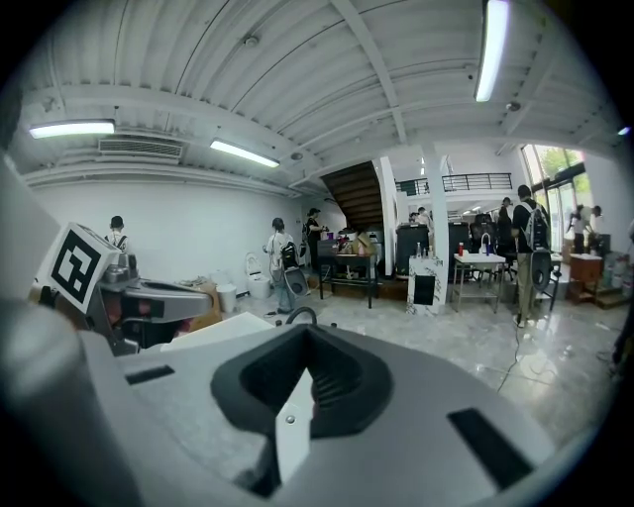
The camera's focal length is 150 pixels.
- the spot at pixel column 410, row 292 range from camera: 1.96 m
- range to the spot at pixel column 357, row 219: 4.51 m
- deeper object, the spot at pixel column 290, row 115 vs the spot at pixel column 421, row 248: the spot at pixel column 421, row 248
